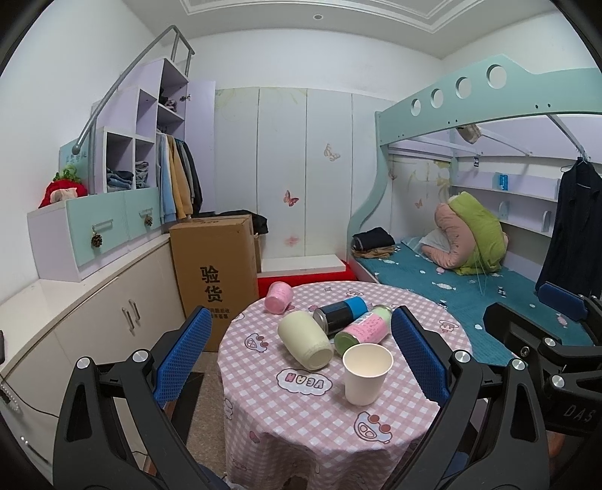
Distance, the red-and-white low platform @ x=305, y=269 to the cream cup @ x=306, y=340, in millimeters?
They're about 1315 mm apart.
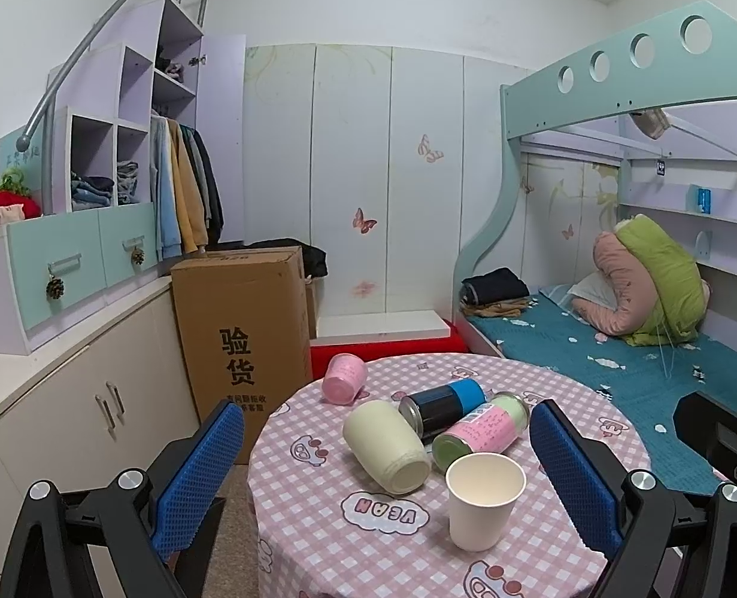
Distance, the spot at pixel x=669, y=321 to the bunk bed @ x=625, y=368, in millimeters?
They're about 390 mm apart.
